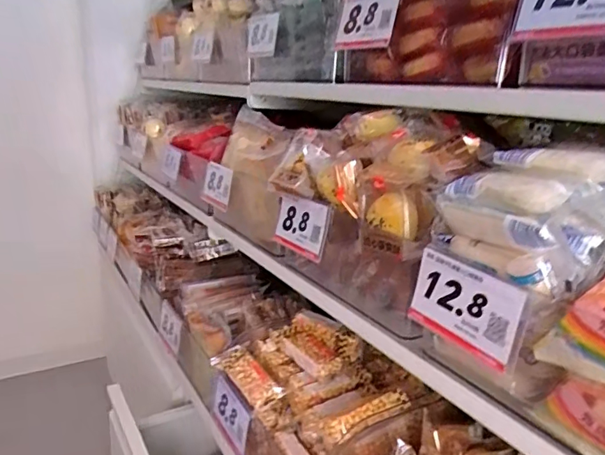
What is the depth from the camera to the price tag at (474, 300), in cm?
36.6
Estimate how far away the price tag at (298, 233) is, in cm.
55.5
